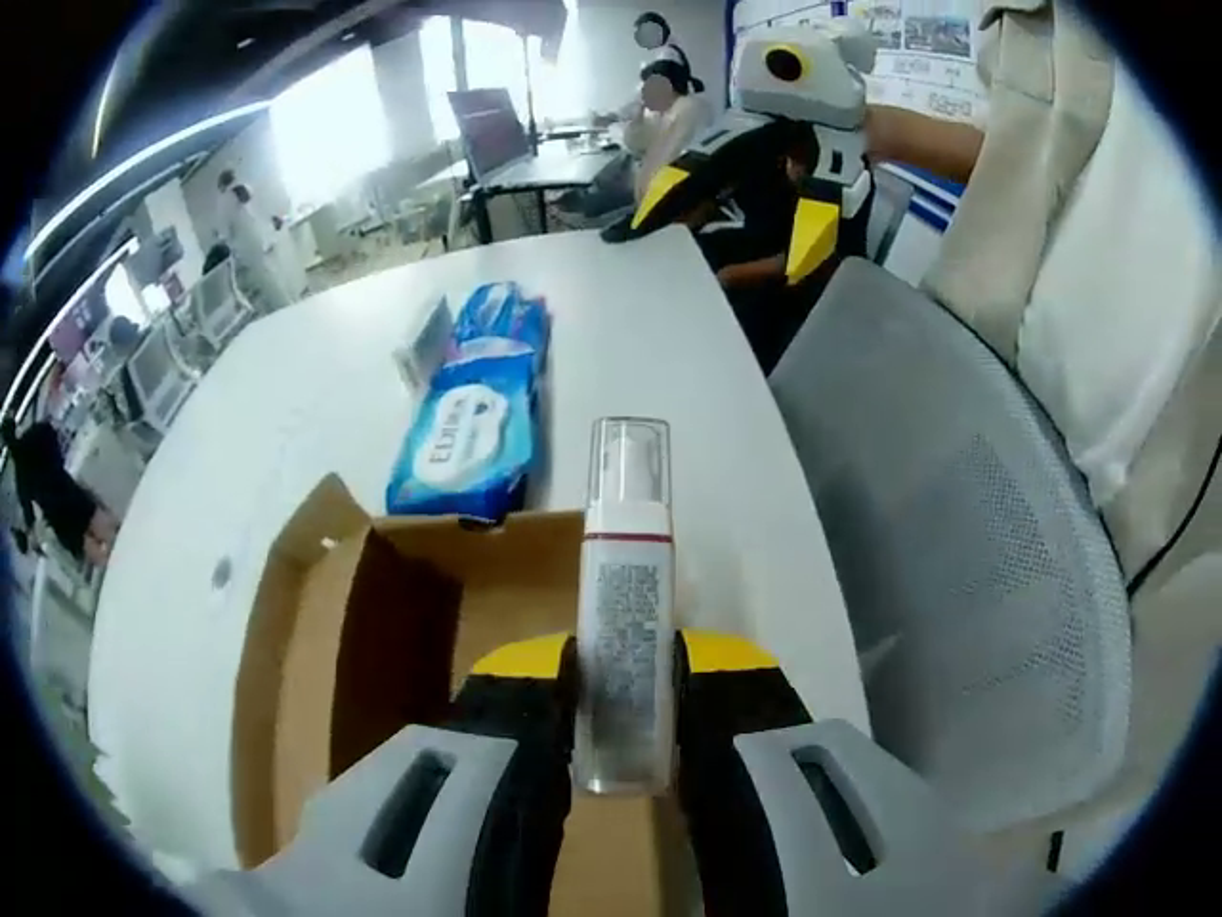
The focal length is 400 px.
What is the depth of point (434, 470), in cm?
28.7
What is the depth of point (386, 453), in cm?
35.3
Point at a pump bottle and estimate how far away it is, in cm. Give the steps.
Pixel: (625, 600)
Endpoints: (579, 604), (673, 607)
Size in the image = √((673 - 579)² + (607 - 604)²) = 94 px
True size ≈ 2.6 cm
Distance = focal length × true size / size in the image = 400 × 2.6 / 94 = 11.1 cm
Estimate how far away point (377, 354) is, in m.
0.474
